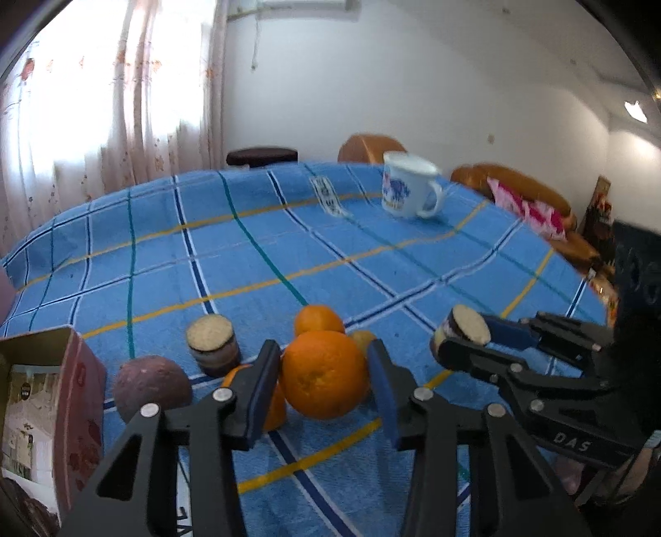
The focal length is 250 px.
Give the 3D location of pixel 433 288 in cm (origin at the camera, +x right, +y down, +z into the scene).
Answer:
(11.7, 0.6, 24.9)

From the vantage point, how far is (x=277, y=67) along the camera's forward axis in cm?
170.1

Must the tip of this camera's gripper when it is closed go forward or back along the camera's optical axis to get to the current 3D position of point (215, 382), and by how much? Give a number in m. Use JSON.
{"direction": "forward", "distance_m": 0.020}

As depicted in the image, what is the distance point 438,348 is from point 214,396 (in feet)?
0.40

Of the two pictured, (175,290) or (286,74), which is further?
(286,74)

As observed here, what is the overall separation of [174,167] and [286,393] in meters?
1.89

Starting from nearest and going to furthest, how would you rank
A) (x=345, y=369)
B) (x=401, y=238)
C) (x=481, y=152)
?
(x=345, y=369)
(x=401, y=238)
(x=481, y=152)

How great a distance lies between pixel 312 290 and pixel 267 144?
2427mm

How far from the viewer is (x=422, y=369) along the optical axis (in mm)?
172

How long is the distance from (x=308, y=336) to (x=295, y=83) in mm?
2554

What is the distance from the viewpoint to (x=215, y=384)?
0.490 ft

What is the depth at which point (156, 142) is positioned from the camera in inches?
45.75

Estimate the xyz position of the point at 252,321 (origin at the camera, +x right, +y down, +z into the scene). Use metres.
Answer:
(-0.057, 0.032, 0.198)

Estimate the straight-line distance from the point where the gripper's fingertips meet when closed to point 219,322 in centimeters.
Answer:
7.4

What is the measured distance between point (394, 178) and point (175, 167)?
171.9 centimetres

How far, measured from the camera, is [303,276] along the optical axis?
0.828 feet

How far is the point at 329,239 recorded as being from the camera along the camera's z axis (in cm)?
31.7

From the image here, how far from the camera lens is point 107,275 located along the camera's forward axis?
22.1cm

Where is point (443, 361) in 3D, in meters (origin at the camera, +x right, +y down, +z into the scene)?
(0.072, 0.047, 0.134)

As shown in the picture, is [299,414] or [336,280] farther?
[336,280]

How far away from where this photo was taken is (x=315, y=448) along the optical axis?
0.401 ft

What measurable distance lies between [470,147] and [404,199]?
263.9cm

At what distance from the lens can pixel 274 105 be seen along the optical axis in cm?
194.7

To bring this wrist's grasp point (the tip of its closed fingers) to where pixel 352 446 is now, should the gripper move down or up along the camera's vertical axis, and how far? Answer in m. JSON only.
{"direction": "down", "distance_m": 0.061}

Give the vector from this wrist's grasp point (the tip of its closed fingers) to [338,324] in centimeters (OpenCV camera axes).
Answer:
(1.0, -0.7, 3.9)

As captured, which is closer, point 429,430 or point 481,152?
point 429,430

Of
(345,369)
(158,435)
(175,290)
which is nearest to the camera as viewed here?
(158,435)
